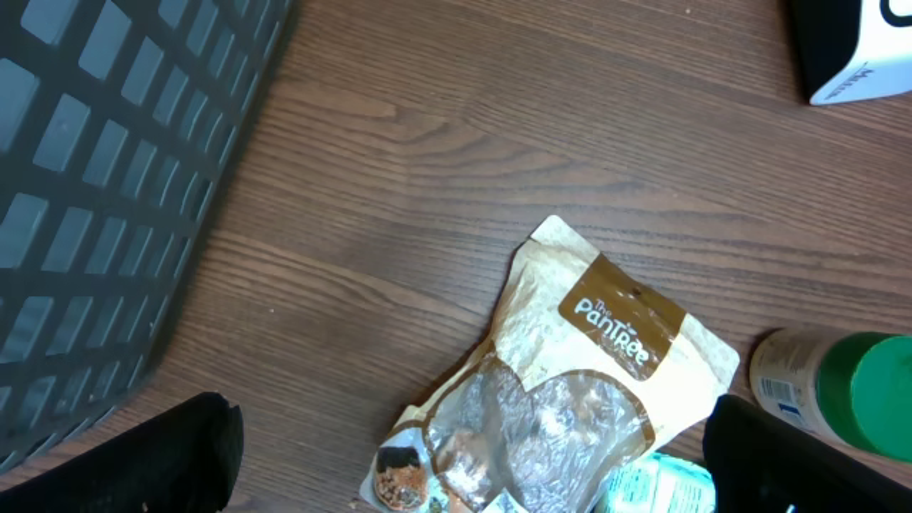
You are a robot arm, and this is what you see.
For the fingertips to be even with the snack pouch at (596,371), the arm must advance 15.3cm.
For the fingertips to be even with the white barcode scanner at (852,33), the arm must advance 25.9cm.
The left/right gap between the gripper fingers and the snack pouch at (596,371) measures 8.6cm right.
